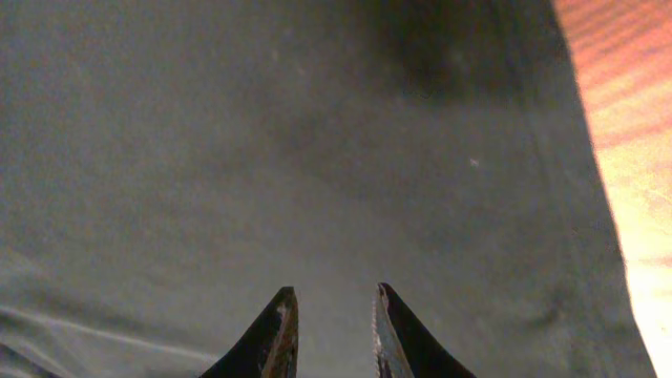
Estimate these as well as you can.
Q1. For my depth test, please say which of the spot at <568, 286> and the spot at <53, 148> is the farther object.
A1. The spot at <53, 148>.

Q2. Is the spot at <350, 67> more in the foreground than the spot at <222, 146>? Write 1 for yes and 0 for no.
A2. 1

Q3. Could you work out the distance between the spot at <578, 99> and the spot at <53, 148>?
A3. Approx. 302 mm.

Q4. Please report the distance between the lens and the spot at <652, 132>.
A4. Approx. 127 mm.

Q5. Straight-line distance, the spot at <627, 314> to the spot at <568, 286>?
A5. Approx. 28 mm.

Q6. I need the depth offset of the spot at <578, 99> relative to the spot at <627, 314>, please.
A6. Approx. -24 mm.

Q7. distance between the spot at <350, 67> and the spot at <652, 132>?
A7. Approx. 120 mm.

